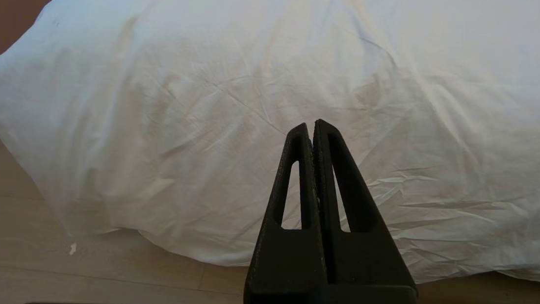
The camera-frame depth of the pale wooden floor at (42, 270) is 812 mm.
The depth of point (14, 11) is 1186 mm.
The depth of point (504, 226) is 416 mm.
